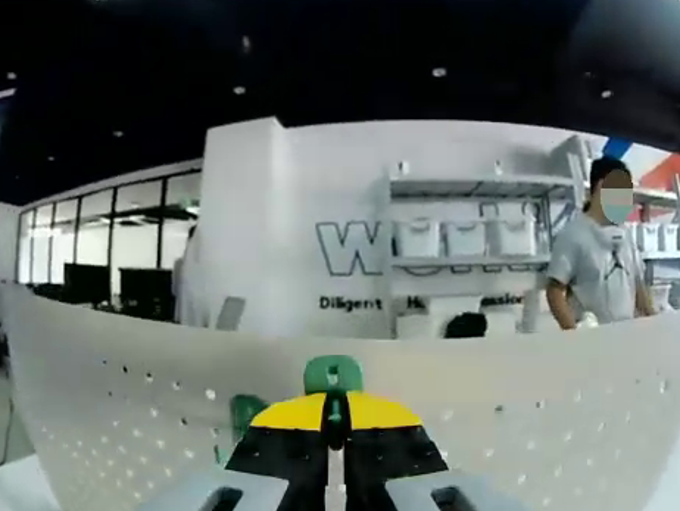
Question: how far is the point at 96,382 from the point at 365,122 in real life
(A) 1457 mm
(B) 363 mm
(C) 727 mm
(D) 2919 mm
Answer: (D)

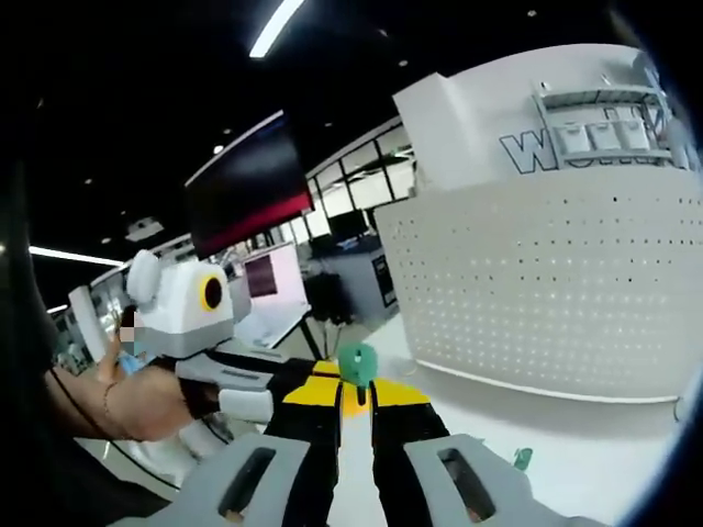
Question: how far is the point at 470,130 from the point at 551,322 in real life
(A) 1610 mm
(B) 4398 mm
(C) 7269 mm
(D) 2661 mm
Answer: (D)

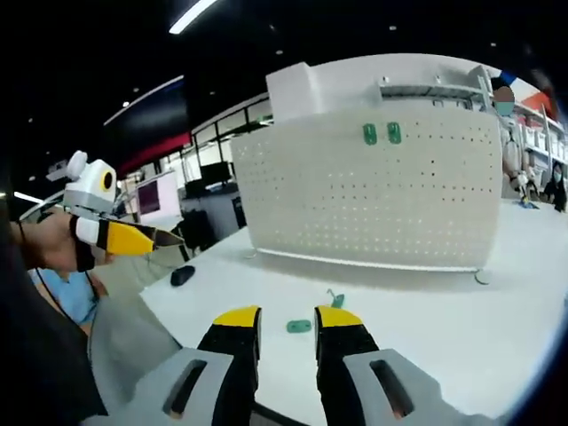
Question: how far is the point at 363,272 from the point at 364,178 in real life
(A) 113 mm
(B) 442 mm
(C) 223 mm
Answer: (C)

